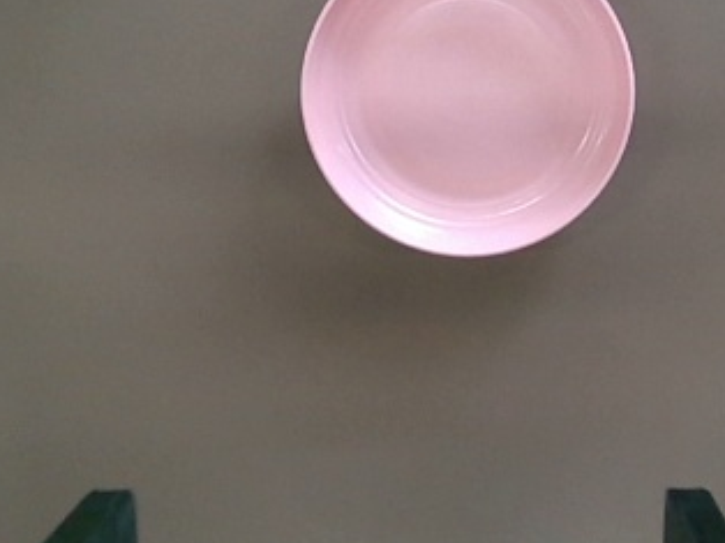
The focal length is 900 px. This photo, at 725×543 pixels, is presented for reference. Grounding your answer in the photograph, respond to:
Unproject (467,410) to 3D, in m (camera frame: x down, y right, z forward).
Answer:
(0.094, 0.073, 0.623)

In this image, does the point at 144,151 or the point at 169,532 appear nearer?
the point at 144,151

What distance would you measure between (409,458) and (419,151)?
22.1cm

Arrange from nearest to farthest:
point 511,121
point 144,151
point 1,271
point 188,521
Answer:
point 511,121 → point 144,151 → point 1,271 → point 188,521

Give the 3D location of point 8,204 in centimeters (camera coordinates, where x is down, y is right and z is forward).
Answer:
(-4.5, -22.9, 60.8)

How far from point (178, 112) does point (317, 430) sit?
237mm

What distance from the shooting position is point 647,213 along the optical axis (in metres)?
0.558

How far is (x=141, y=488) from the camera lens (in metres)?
0.675

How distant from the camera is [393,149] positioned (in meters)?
0.561

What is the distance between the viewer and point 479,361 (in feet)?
1.998

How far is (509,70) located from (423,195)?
0.096m

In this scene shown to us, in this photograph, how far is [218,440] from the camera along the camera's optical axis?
654mm

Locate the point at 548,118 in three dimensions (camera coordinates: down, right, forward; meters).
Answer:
(-0.095, 0.116, 0.542)

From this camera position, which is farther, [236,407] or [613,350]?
[236,407]

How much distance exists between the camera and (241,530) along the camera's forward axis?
67.9cm

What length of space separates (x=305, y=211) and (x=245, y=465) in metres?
0.194

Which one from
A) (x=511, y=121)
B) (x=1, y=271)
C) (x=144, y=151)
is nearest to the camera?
(x=511, y=121)

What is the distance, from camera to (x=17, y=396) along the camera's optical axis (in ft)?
2.163

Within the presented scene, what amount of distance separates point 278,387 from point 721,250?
1.019 feet

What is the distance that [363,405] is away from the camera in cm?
63.1

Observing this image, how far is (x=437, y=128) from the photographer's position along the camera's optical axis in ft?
1.815

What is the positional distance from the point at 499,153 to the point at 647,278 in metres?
0.129

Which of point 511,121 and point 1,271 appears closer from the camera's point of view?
point 511,121
